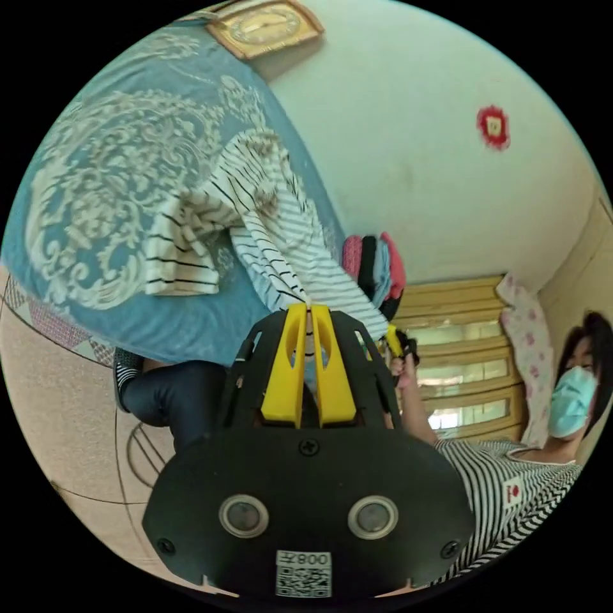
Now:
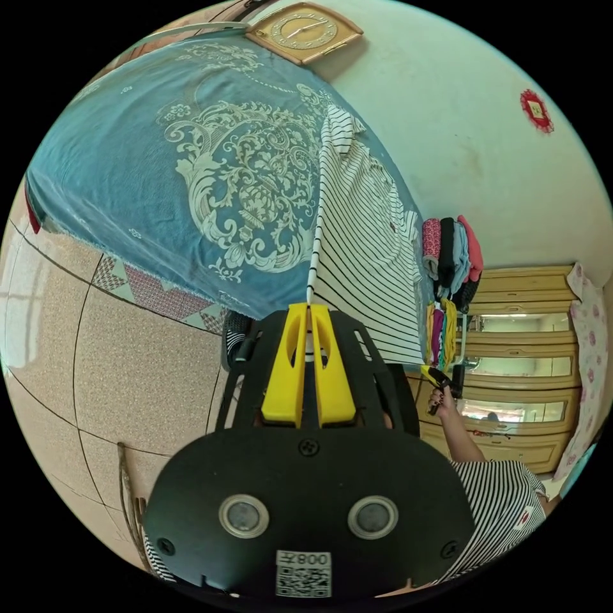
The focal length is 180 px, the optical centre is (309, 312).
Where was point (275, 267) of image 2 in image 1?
[100, 303]
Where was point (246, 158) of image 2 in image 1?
[102, 155]
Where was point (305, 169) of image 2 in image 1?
[180, 165]
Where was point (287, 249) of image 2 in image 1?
[118, 275]
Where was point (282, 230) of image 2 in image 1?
[116, 249]
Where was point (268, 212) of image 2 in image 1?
[102, 225]
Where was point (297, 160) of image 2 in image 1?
[172, 154]
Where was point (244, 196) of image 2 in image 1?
[77, 206]
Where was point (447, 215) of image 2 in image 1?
[370, 232]
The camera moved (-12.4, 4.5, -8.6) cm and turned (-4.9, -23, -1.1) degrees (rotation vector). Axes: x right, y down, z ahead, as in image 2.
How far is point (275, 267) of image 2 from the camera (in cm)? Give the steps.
Same point in image 1: (100, 303)
Lens distortion: too large to triangulate
Estimated depth ≈ 29.3 cm
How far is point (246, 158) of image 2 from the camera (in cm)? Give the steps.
Same point in image 1: (102, 155)
Lens distortion: too large to triangulate
Estimated depth ≈ 24.2 cm
